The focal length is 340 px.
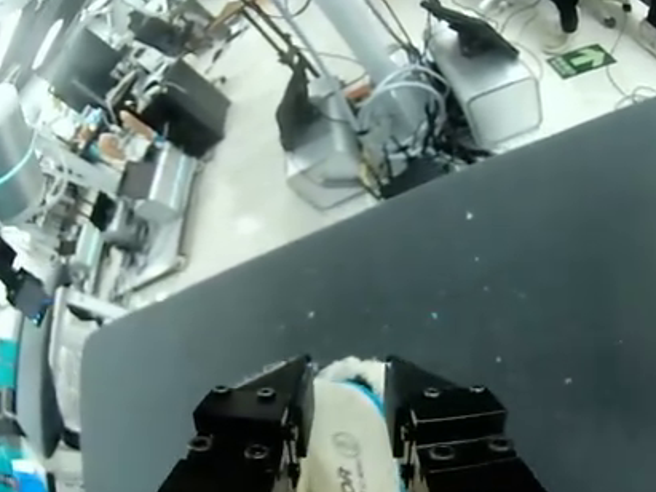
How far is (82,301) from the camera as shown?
1020 mm

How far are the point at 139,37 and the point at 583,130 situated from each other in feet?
13.160

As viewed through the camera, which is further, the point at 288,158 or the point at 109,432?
the point at 288,158

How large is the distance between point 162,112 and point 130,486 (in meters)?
1.992

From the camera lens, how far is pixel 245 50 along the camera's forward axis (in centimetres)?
260.5

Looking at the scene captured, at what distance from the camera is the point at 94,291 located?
247.3cm

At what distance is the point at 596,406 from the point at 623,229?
0.100m

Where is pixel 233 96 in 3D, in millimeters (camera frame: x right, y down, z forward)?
(-700, -1084, 2236)

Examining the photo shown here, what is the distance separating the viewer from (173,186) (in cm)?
180.4

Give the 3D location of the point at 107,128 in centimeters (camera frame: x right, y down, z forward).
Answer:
(-151.5, -78.6, 184.7)

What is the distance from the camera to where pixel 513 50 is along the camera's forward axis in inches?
26.98

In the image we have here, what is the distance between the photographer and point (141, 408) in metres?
0.323

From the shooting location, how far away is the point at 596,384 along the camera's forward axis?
0.396 feet

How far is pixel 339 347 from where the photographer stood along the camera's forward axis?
0.215 metres

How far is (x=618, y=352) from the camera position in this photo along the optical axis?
11.9 cm

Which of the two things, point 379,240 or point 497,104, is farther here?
point 497,104

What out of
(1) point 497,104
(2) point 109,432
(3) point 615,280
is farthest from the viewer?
(1) point 497,104

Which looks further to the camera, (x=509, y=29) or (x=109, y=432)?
(x=509, y=29)

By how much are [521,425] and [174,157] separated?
2.122m

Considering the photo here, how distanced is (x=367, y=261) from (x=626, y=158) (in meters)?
0.191

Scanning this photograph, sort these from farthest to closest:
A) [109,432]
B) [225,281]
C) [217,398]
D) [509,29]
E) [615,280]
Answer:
1. [509,29]
2. [109,432]
3. [225,281]
4. [615,280]
5. [217,398]

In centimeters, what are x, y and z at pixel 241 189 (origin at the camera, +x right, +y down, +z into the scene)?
(-43.8, -28.5, 166.1)

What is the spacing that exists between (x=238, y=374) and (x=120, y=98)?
214.9 cm
